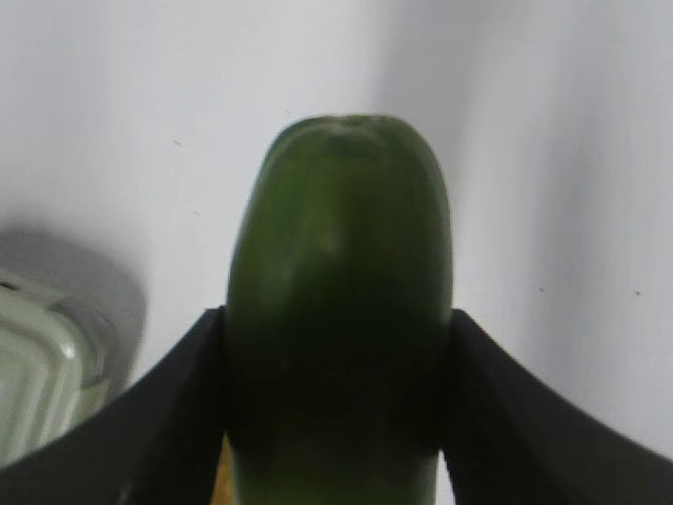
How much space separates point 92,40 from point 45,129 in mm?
60

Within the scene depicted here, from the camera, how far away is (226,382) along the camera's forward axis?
0.335ft

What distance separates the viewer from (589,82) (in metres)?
0.264

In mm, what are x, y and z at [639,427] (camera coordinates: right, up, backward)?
(155, -100, -267)

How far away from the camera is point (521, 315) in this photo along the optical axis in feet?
0.898

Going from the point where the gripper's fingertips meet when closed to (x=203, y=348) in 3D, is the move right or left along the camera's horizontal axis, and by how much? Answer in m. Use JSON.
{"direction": "left", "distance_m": 0.024}

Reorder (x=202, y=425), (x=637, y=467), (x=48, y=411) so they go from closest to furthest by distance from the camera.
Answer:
1. (x=637, y=467)
2. (x=202, y=425)
3. (x=48, y=411)

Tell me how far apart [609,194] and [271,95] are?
0.610 feet

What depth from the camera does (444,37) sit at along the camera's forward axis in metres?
0.276

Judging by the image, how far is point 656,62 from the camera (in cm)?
26.0

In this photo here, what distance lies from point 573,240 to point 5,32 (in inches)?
13.65

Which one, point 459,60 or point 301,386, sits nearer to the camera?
point 301,386

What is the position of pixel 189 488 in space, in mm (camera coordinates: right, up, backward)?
(-23, -39, -80)

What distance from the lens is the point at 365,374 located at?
0.094m

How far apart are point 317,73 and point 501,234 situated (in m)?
0.132

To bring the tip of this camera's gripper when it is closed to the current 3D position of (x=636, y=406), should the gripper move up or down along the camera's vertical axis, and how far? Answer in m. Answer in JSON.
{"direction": "down", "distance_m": 0.064}

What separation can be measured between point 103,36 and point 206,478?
287mm

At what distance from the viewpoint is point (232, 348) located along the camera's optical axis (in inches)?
3.96

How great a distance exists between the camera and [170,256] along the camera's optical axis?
301 millimetres

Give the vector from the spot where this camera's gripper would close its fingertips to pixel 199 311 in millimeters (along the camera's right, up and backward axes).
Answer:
(-80, -20, -179)

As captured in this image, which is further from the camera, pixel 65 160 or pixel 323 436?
pixel 65 160

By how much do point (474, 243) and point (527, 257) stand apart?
0.028 metres

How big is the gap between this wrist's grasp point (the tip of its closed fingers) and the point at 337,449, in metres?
0.028

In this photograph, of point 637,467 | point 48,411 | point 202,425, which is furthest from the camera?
point 48,411

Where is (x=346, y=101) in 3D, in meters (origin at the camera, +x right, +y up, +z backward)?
(0.004, 0.072, -0.282)

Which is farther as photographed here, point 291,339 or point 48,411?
point 48,411

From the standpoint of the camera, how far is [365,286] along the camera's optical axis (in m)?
0.090
